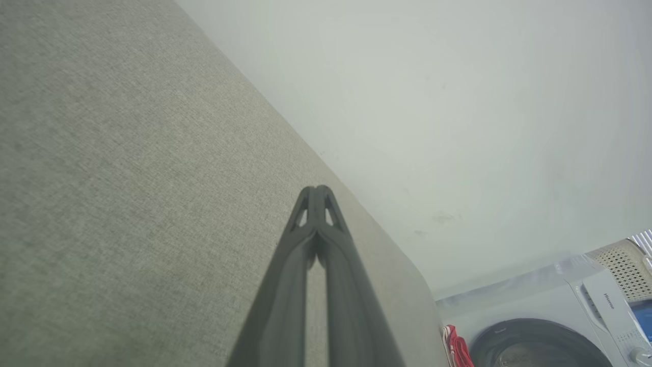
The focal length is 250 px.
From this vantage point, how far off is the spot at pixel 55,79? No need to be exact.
Around 116 mm
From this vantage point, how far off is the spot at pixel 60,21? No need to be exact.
Around 130 mm
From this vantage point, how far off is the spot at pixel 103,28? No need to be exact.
Around 154 mm
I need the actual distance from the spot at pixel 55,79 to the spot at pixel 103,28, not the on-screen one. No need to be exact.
Around 62 mm
